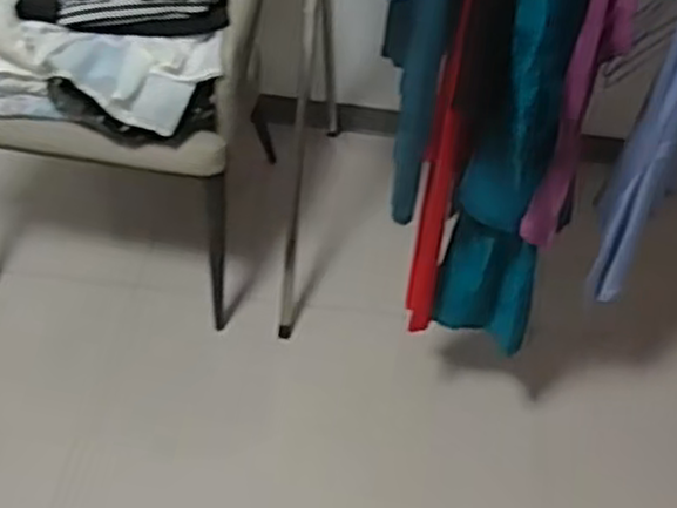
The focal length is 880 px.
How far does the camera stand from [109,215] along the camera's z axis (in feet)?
6.366

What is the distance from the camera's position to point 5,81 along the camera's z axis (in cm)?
150.8

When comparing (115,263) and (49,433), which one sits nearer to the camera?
(49,433)

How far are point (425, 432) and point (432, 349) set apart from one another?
0.158m

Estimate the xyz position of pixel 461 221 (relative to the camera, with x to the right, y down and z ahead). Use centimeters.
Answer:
(19.4, -5.3, 137.6)

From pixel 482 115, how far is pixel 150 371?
872 millimetres

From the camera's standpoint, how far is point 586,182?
1508mm

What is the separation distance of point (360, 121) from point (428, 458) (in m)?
0.855

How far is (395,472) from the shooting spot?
5.808 ft

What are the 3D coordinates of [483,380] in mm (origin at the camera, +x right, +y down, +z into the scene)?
(287, 244, 1749)

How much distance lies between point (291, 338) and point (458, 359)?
332 mm

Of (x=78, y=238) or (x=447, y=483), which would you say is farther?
(x=78, y=238)

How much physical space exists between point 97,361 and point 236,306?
0.891ft

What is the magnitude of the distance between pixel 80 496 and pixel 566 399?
2.923 feet

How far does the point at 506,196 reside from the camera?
1.198 meters

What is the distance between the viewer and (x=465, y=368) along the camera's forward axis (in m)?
1.757

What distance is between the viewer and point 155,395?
1.718m

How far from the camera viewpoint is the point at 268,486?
1.772m

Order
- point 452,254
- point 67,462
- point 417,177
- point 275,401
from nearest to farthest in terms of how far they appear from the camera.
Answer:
point 417,177 → point 452,254 → point 67,462 → point 275,401

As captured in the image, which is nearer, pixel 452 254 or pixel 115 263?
pixel 452 254

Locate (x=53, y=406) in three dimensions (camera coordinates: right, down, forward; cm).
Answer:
(-48.3, 25.3, 163.0)

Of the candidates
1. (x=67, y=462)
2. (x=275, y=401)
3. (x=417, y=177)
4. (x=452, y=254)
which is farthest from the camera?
(x=275, y=401)

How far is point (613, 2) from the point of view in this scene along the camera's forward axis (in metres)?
0.990
